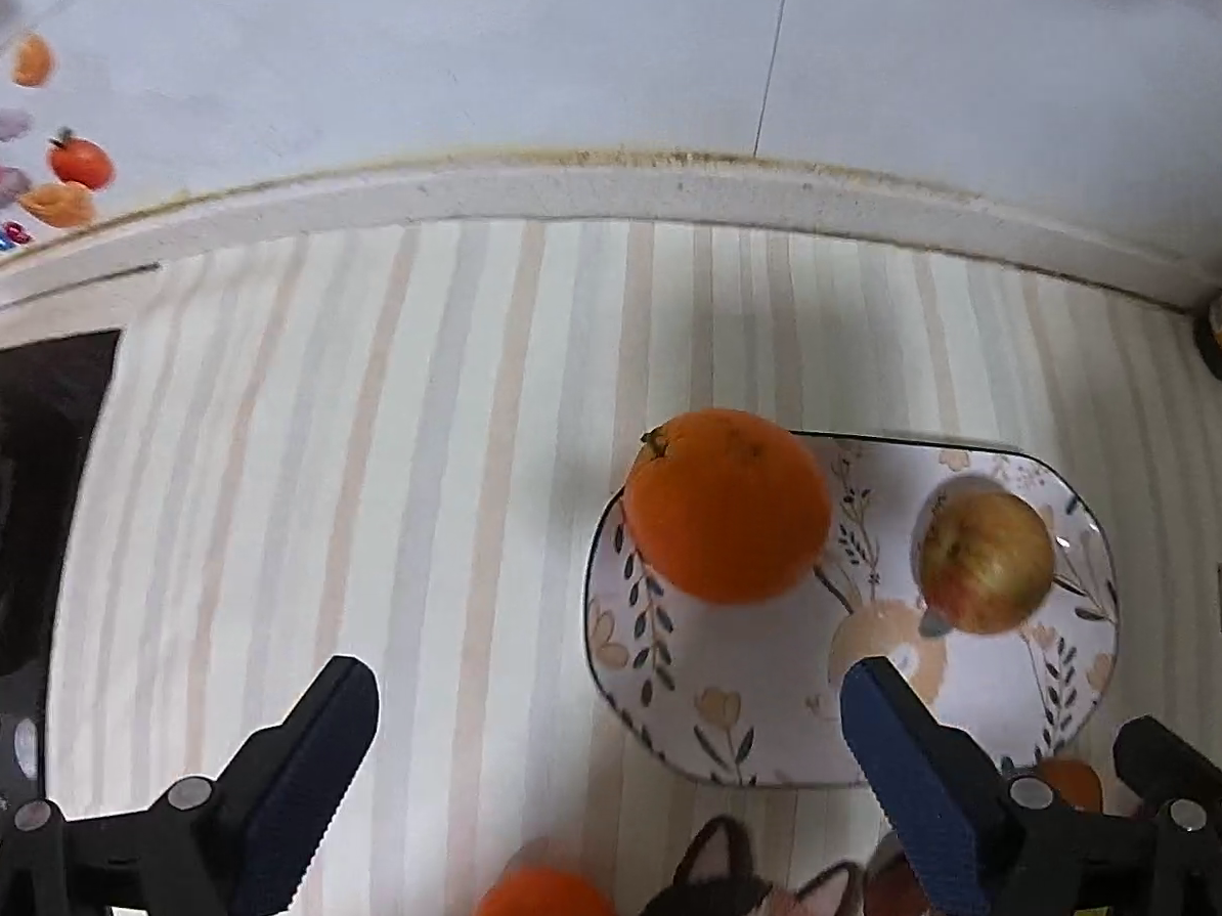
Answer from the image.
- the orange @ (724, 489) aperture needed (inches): 3.1
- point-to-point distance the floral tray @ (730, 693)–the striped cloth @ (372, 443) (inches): 8.7
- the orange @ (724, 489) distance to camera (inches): 8.6
